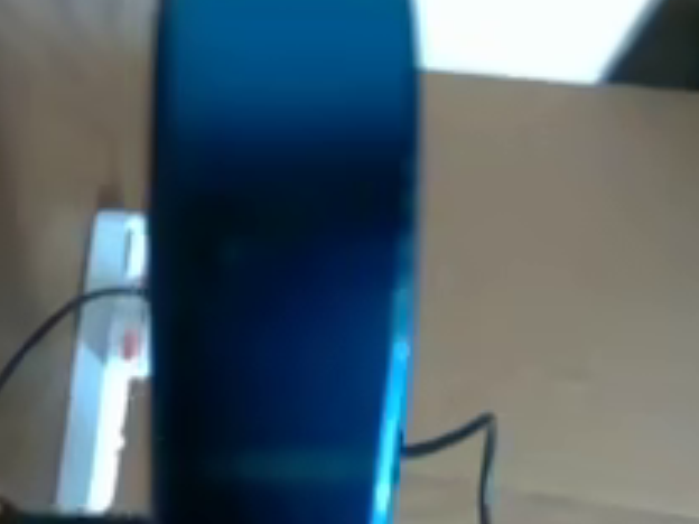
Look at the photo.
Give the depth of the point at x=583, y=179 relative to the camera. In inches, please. Around 43.5 in
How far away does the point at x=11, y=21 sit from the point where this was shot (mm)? Around 549 mm
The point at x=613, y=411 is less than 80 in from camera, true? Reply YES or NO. YES
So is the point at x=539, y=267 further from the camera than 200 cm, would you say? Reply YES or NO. NO
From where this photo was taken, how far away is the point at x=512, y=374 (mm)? Around 1106 mm
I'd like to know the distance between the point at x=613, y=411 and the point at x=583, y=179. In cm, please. Around 22.8 cm
